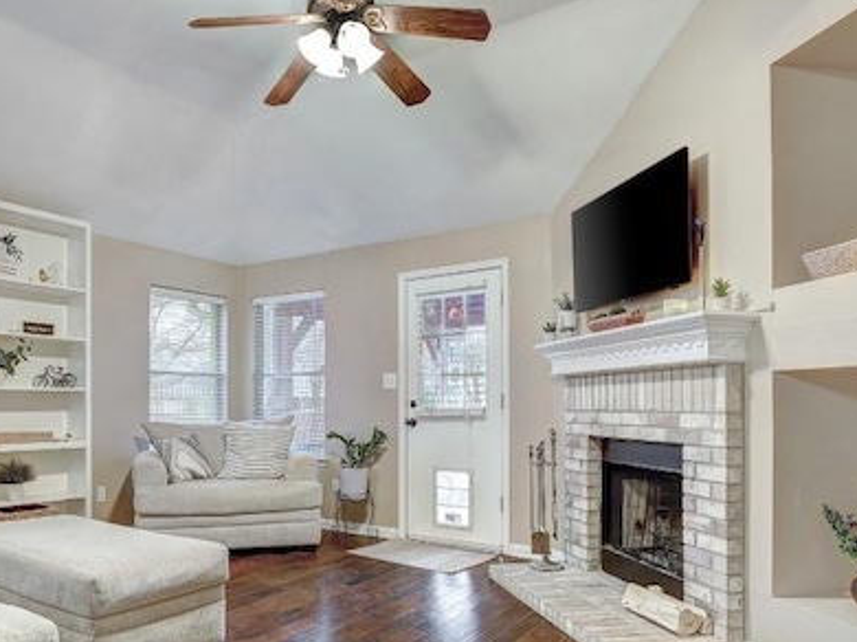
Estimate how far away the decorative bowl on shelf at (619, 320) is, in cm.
328.9
